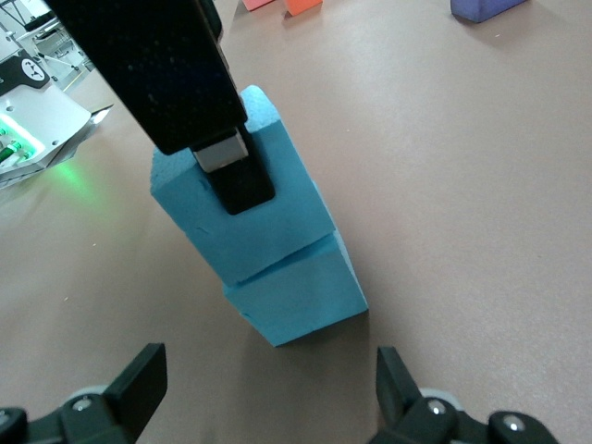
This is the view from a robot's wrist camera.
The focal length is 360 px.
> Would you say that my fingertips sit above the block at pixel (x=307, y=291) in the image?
No.
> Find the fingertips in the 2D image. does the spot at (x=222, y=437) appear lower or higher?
Lower.
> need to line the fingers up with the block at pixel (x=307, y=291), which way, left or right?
Right.
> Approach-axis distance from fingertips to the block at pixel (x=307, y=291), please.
Around 2.8 centimeters.
